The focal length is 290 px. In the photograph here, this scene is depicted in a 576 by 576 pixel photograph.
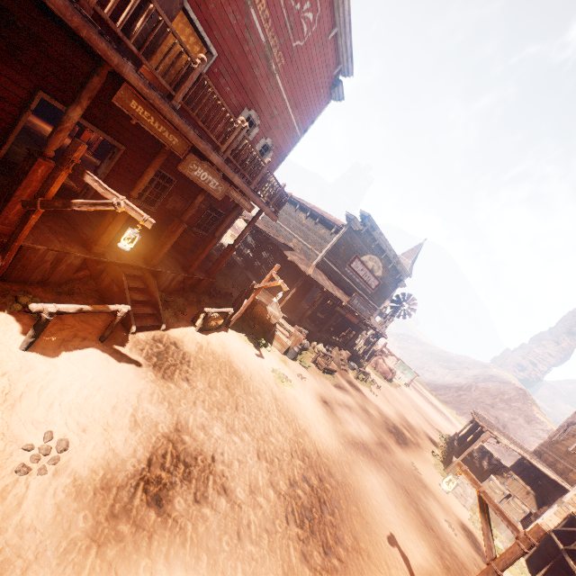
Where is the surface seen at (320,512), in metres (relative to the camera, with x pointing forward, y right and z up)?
(6.81, 0.78, -5.31)

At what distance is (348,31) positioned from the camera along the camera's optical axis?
40.3ft

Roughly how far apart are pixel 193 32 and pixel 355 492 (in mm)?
16485

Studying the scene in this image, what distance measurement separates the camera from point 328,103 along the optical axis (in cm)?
1526

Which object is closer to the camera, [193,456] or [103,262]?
[193,456]

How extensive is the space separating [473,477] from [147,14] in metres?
10.6

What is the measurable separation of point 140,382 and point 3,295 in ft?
10.0

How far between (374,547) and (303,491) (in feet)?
7.60

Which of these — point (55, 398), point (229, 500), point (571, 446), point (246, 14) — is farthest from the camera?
point (571, 446)

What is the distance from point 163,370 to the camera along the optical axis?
7031 mm

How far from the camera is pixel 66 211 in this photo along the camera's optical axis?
8.01 meters

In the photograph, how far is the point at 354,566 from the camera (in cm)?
616

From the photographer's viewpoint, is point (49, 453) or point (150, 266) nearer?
point (49, 453)

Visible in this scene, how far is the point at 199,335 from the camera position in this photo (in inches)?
386

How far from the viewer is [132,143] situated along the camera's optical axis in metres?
8.96

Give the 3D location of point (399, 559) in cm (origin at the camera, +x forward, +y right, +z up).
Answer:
(742, 286, -699)

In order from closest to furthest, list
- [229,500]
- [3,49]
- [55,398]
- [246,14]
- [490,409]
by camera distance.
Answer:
[55,398] → [229,500] → [3,49] → [246,14] → [490,409]

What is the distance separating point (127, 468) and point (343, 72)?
17518mm

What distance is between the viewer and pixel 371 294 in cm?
2356

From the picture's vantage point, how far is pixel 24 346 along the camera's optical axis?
192 inches

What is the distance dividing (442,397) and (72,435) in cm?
6667

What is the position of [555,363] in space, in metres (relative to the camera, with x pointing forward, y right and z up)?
(78.19, 72.69, -20.40)

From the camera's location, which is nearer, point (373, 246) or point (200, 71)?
point (200, 71)
